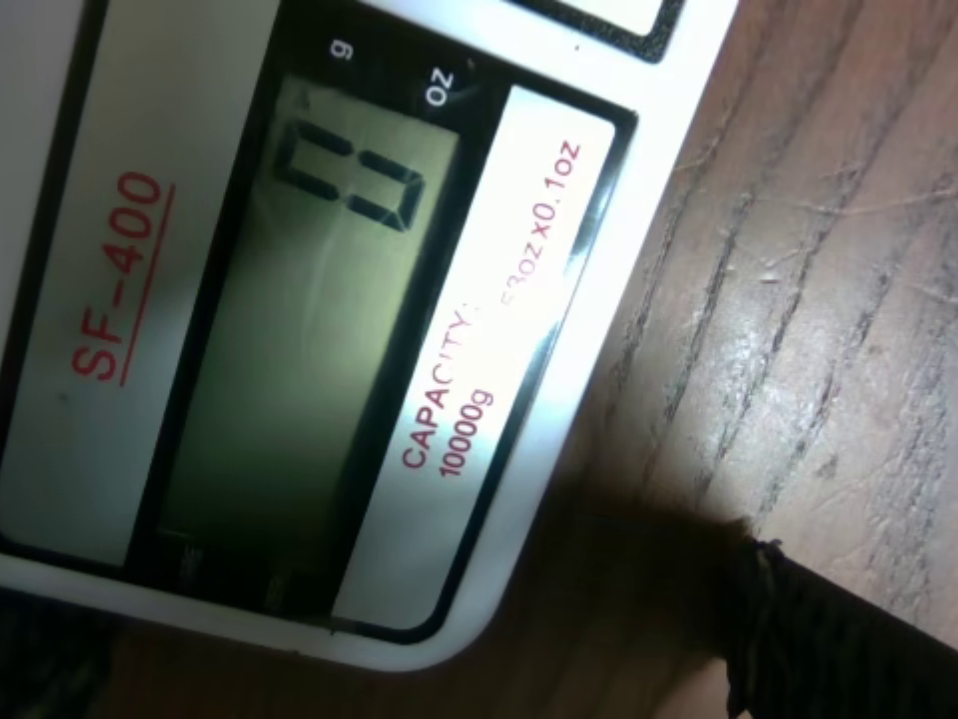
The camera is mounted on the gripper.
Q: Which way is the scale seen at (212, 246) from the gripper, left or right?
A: Left.
